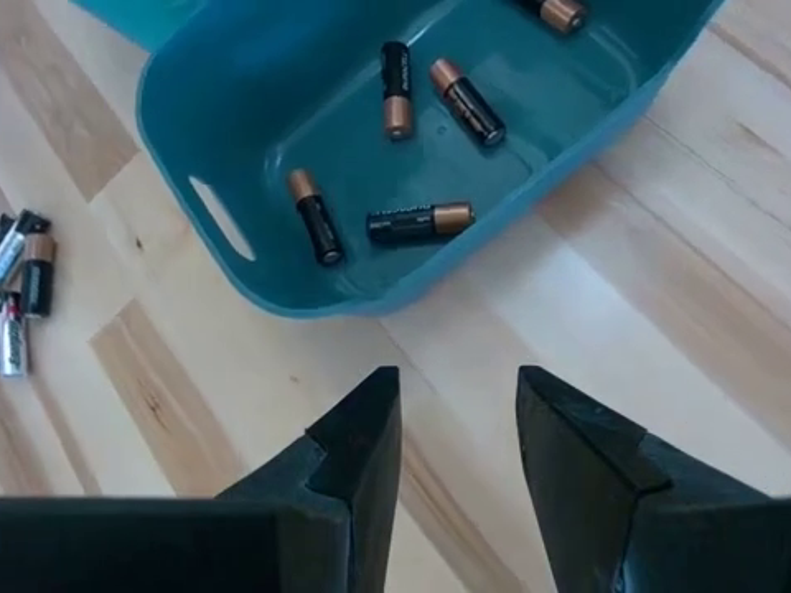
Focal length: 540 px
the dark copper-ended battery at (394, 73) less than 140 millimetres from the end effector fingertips no
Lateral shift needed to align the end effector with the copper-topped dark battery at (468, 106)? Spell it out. right by twenty millimetres
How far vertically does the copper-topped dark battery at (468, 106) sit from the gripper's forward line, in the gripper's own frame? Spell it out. up by fifty-four millimetres
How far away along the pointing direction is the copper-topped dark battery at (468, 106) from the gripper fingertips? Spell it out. one hundred seventy-two millimetres
